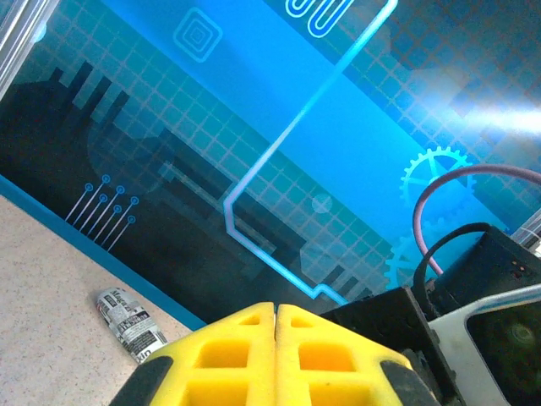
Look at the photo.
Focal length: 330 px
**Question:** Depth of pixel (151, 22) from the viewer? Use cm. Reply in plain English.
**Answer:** From the viewpoint of this photo, pixel (151, 22) is 61.0 cm away.

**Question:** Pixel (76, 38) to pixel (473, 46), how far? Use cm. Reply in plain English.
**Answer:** Going straight from pixel (76, 38) to pixel (473, 46) covers 74.8 cm.

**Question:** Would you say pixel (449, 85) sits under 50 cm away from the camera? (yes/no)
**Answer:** No.

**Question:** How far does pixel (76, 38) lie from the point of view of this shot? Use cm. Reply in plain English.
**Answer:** From the viewpoint of this photo, pixel (76, 38) is 62.1 cm away.

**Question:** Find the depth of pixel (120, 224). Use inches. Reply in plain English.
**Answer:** The range from the camera to pixel (120, 224) is 28.0 in.

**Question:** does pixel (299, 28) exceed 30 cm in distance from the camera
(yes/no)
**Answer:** Yes.

